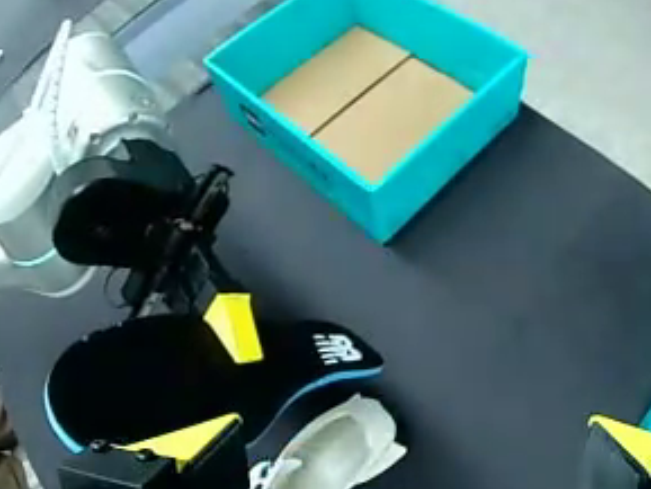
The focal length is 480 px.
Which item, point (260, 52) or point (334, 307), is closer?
point (334, 307)

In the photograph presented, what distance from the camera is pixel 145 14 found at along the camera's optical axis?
1067 millimetres

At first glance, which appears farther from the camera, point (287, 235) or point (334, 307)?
point (287, 235)

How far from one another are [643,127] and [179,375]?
6.123ft

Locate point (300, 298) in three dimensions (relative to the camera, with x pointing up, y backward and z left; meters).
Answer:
(-0.071, -0.626, 0.034)

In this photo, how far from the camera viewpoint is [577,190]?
60.2 cm

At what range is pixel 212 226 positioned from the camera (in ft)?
1.016

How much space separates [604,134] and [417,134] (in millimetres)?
1226

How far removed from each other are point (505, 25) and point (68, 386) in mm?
2126

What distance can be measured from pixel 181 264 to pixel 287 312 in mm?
332

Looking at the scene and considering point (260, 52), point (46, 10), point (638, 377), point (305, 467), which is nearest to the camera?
point (305, 467)

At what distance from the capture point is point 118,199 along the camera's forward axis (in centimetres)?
27.2

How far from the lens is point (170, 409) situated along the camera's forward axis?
19.7 cm

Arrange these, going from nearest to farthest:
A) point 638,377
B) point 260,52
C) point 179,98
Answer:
point 638,377, point 260,52, point 179,98

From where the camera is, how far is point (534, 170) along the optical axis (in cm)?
62.9

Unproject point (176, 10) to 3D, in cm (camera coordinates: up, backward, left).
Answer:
(61.8, -112.3, 42.5)

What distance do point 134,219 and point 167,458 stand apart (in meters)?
0.237

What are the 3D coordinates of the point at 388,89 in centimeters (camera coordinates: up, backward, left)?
(25.4, -73.9, -9.6)

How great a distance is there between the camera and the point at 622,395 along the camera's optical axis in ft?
1.561

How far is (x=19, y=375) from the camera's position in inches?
26.98

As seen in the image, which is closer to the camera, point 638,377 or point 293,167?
point 638,377

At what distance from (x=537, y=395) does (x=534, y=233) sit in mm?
218

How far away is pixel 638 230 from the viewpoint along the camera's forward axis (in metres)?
0.555
